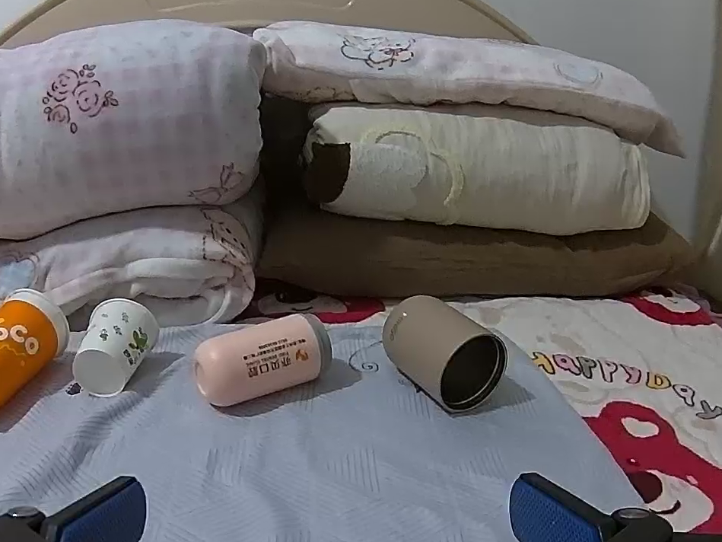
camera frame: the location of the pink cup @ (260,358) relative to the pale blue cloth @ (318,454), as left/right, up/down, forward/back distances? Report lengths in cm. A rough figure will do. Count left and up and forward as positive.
[5, 8, 4]
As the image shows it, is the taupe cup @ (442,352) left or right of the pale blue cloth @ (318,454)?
right
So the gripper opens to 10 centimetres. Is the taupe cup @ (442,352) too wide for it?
No
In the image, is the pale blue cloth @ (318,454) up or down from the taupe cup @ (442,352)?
down
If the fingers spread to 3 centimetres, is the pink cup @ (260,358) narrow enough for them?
No
